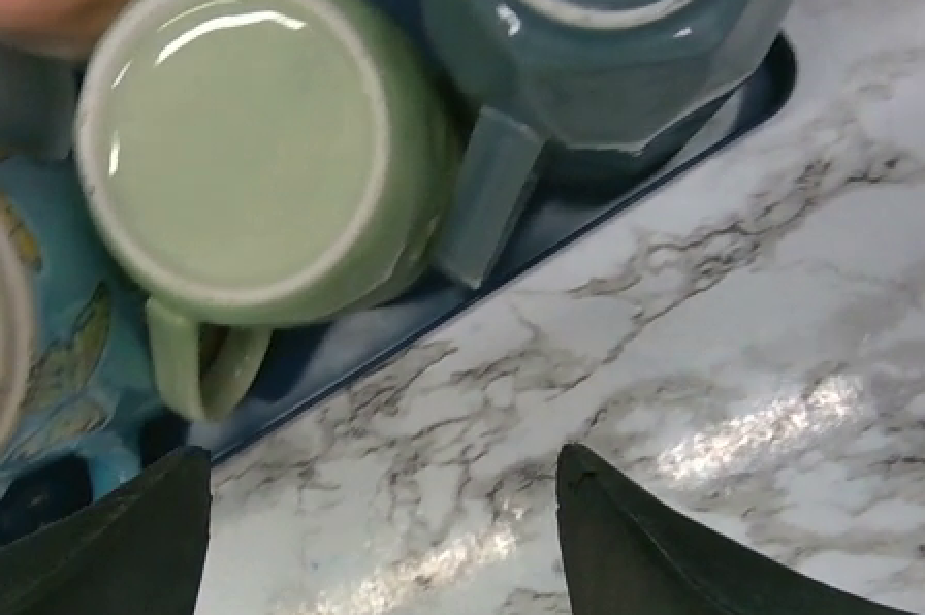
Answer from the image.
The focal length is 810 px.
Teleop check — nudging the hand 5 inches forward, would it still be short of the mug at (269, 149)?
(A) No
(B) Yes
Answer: A
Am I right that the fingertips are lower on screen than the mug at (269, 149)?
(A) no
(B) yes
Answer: B
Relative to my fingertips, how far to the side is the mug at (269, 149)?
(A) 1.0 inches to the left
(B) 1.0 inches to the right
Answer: A
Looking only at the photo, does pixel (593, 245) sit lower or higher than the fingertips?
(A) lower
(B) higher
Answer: B
